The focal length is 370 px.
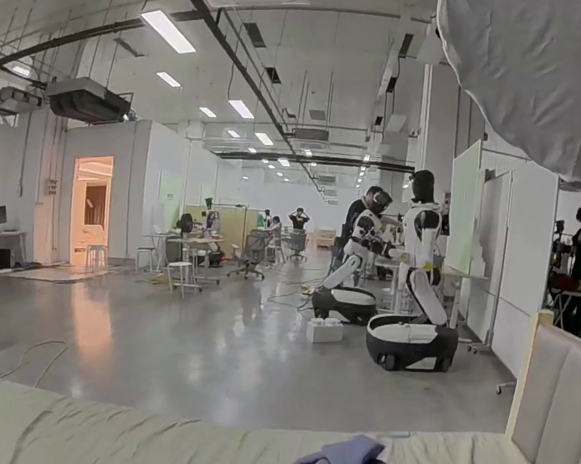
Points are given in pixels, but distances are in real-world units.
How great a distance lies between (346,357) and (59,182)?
6.164m

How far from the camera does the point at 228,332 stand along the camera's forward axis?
9.279 feet

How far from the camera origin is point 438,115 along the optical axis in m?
3.850

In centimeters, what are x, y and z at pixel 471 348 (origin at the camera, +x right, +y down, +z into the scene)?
(133.9, 83.7, 238.1)

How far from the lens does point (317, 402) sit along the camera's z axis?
5.681 feet

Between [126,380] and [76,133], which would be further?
[76,133]

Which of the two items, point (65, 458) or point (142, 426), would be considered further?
point (142, 426)

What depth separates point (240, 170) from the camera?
5969mm

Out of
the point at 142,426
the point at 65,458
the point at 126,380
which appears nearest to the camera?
the point at 65,458

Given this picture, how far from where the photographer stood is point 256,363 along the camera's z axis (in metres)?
2.249

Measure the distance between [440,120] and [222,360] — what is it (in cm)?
338.0

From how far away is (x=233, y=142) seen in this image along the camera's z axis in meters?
6.369

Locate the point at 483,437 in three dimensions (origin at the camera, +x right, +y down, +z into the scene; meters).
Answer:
(0.425, 0.449, 0.642)

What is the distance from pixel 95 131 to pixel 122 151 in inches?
29.86

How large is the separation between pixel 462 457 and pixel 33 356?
2.974 metres

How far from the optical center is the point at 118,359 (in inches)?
91.25

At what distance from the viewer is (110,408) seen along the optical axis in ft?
2.837

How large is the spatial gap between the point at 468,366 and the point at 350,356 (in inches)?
31.51

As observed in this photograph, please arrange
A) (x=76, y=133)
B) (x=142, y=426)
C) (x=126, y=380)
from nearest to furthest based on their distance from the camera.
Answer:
(x=142, y=426) → (x=126, y=380) → (x=76, y=133)

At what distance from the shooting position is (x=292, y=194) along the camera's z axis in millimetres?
5836

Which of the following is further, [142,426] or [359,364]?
[359,364]

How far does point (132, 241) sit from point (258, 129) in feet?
9.116

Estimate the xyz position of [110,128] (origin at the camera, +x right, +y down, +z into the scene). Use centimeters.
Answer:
(-314.5, -189.2, 588.6)
